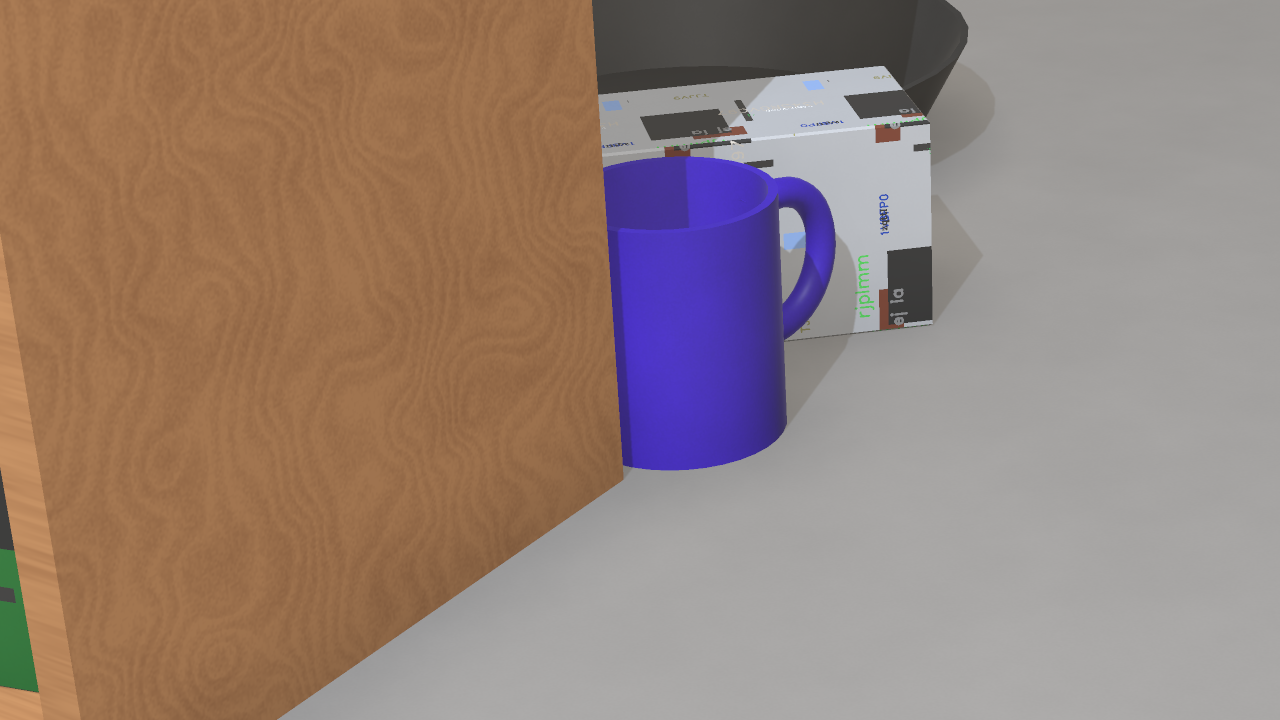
the mug at [706, 305] distance to camera: 79 cm
point [936, 172] depth: 104 cm
closest to lens, point [918, 298] or point [1264, 139]: point [918, 298]
